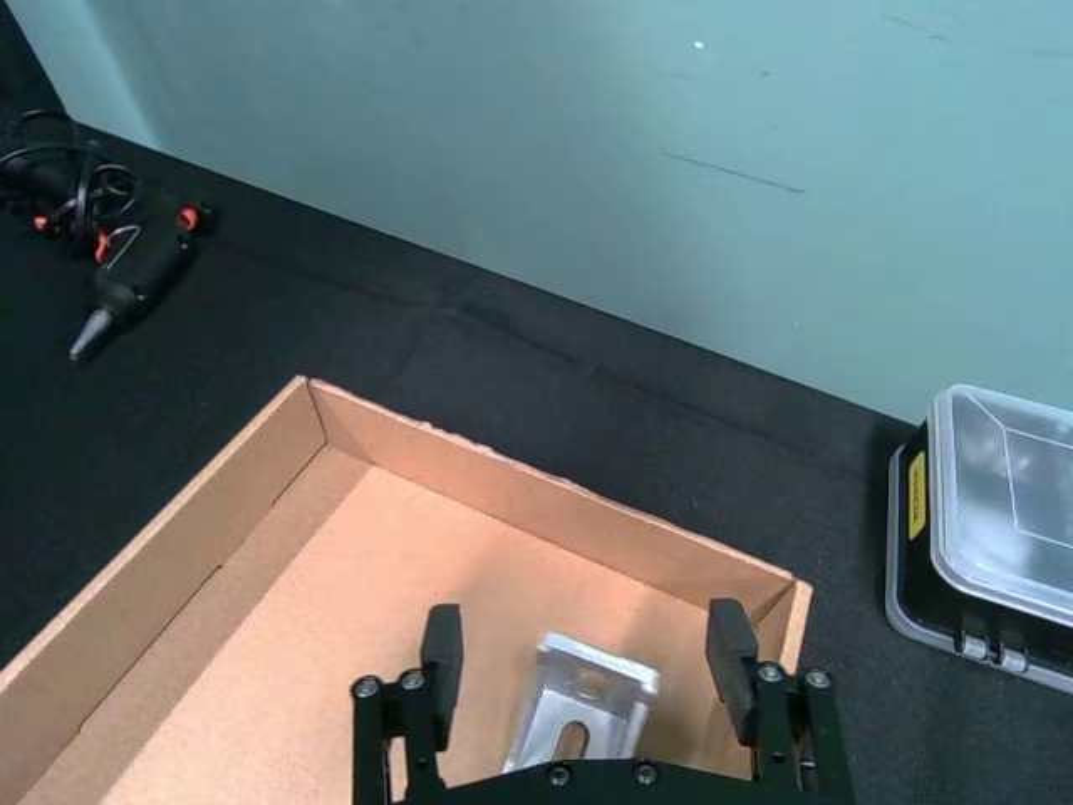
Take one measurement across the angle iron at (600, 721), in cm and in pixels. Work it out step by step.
Real size ≈ 3.7 cm
Endpoints: (531, 702), (641, 733)
Size in pixels = √((641 − 531)² + (733 − 702)²) = 114 px
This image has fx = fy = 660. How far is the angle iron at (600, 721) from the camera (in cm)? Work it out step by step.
Distance from the camera = focal length × real size ÷ size in pixels = 660 × 3.7 ÷ 114 = 21.4 cm
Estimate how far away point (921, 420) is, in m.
0.619
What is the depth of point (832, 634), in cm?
24.3
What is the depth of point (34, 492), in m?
0.263
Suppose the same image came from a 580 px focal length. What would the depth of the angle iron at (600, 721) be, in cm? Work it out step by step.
Distance from the camera = focal length × real size ÷ size in pixels = 580 × 3.7 ÷ 114 = 18.8 cm
